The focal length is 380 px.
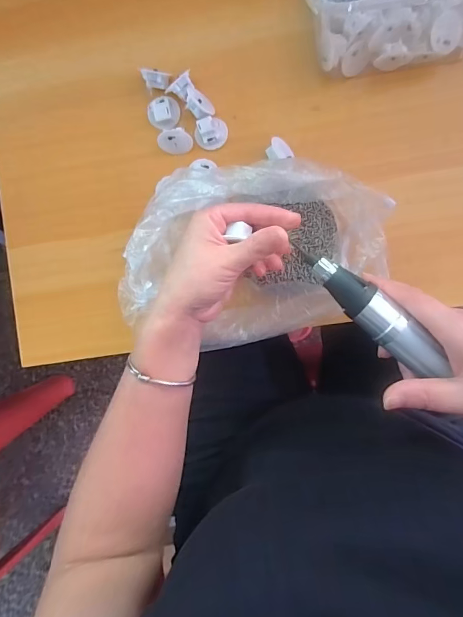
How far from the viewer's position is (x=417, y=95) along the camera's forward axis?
33.6 centimetres

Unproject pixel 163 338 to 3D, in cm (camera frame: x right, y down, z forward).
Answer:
(-4.8, 1.8, 29.1)

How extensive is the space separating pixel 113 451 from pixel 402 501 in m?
0.202

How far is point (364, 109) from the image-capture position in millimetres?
347

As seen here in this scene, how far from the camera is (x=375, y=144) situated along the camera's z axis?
353 millimetres

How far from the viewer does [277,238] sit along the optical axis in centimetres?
25.6

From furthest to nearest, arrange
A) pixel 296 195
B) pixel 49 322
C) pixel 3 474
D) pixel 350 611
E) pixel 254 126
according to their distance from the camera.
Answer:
pixel 3 474
pixel 49 322
pixel 254 126
pixel 296 195
pixel 350 611

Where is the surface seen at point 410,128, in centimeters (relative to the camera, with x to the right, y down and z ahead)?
(18.1, -18.2, 34.5)

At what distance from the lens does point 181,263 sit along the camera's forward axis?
282 millimetres

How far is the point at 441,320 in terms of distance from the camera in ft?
0.812

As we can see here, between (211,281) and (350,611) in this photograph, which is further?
(211,281)

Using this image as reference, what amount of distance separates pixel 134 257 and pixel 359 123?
0.256m

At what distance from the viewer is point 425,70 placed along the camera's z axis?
33.0 cm

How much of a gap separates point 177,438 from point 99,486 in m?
0.063

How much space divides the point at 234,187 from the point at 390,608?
0.271 meters

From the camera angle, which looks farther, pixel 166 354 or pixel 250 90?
pixel 250 90

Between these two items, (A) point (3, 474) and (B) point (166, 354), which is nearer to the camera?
(B) point (166, 354)

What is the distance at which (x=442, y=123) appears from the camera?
0.337m

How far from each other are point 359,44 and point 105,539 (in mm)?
455

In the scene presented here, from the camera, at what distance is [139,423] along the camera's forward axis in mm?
310

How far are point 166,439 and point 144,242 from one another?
0.527 feet

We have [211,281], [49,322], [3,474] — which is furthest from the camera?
[3,474]

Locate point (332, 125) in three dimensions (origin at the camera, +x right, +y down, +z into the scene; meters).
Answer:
(0.103, -0.187, 0.353)
